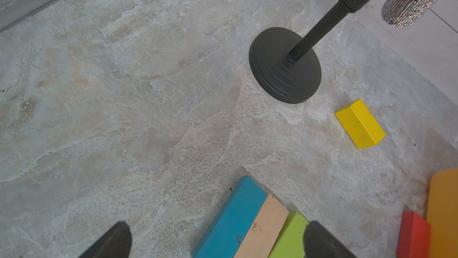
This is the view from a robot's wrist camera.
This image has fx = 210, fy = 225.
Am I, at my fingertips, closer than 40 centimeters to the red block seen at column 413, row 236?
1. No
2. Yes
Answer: 2
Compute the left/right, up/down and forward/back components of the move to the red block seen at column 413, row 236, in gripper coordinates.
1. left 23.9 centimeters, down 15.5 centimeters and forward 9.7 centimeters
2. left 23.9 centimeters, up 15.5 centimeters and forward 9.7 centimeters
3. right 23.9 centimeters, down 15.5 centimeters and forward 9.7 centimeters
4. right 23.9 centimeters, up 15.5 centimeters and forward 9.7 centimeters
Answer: 3
